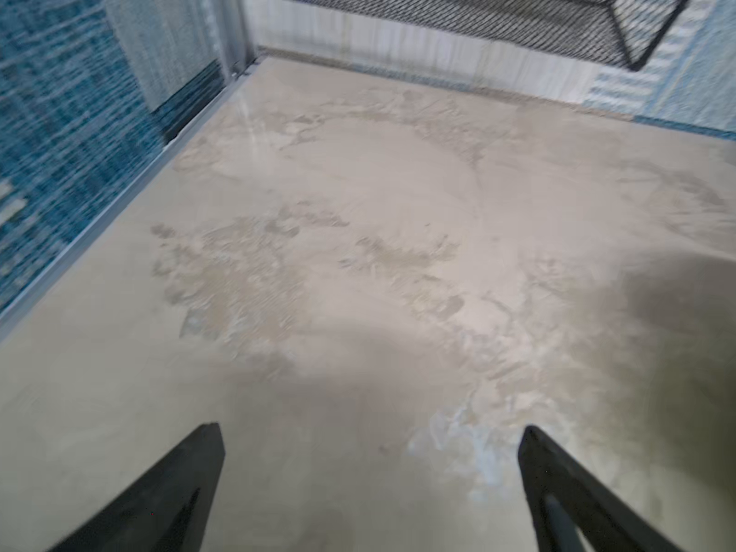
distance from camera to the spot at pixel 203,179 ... 9.8in.
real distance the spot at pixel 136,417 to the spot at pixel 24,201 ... 7.6in.
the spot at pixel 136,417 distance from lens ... 6.0in.
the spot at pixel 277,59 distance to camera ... 14.7in.
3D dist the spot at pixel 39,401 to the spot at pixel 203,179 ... 6.4in.
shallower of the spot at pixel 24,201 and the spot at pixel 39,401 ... The spot at pixel 39,401.
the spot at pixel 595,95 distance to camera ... 14.6in.
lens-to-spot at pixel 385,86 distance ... 13.9in.
